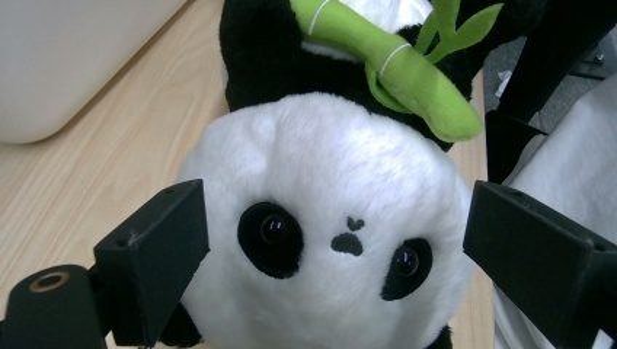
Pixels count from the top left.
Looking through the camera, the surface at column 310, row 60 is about 14 centimetres away.
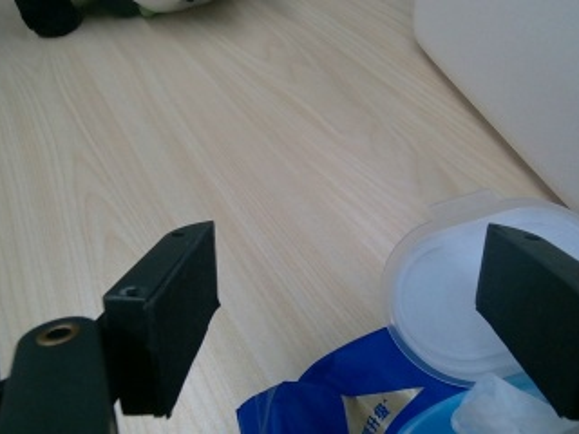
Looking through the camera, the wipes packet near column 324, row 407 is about 13 centimetres away.
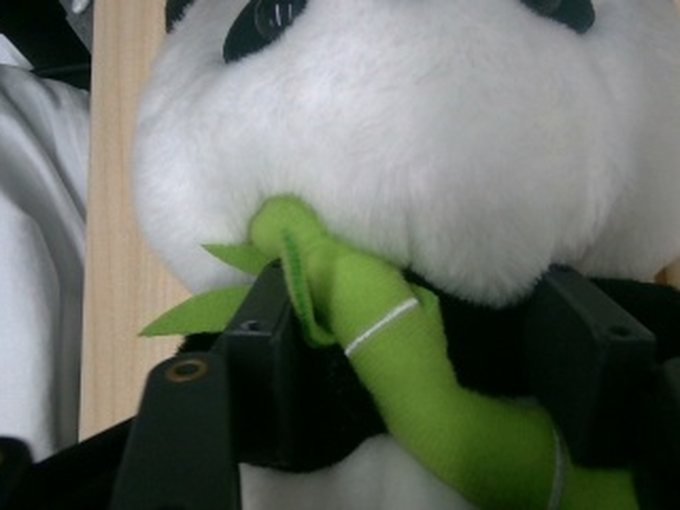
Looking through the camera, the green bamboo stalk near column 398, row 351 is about 7 centimetres away.
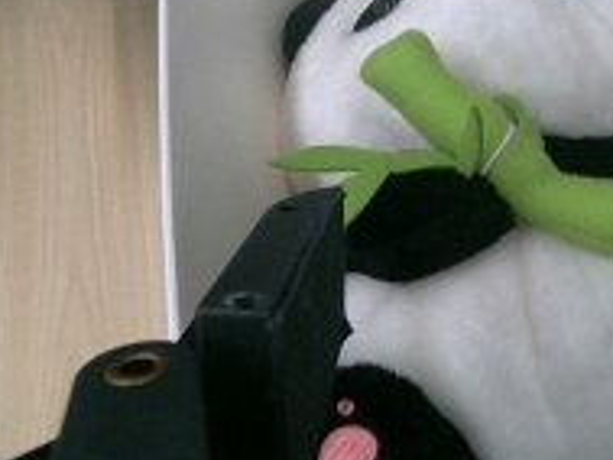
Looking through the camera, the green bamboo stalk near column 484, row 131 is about 16 centimetres away.
